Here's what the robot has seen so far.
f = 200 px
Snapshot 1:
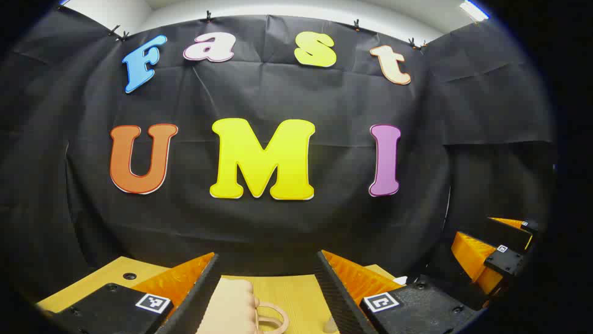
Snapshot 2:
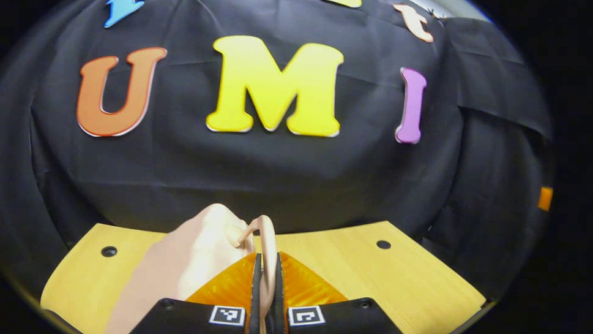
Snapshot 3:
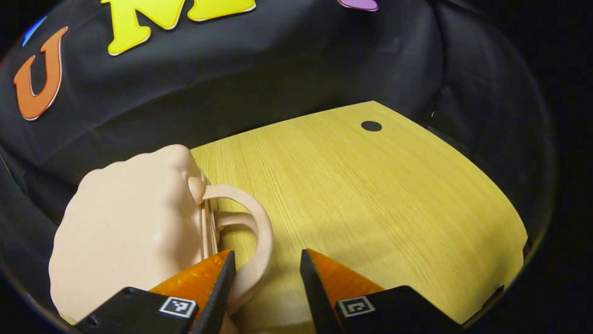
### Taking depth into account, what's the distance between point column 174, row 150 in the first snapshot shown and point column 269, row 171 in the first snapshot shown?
Estimated: 0.306 m.

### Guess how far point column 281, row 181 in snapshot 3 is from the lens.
Its depth is about 0.344 m.

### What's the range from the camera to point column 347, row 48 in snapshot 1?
Roughly 0.646 m from the viewpoint.

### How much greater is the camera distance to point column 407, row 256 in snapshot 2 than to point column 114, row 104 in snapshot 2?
0.166 m, approximately.

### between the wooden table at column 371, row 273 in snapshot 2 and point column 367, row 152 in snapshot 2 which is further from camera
Point column 367, row 152 in snapshot 2 is deeper.

